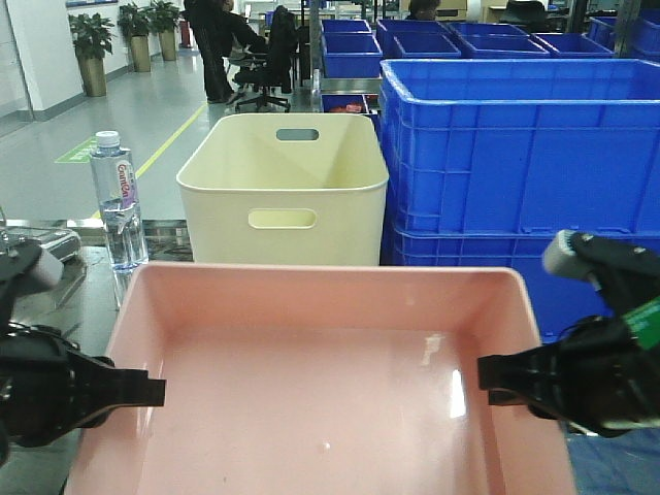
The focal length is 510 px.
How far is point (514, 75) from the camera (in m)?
0.828
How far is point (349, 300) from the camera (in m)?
0.456
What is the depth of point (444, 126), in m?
0.555
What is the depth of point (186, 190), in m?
0.576
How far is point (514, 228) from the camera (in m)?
0.611
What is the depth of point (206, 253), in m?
0.605
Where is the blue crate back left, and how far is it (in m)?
(350, 57), 3.040 m
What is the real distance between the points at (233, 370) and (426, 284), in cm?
19.4
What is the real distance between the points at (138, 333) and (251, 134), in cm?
54.8
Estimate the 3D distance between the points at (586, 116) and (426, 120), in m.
0.175
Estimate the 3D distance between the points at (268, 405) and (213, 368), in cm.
6.4
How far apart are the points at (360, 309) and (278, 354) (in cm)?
8.9
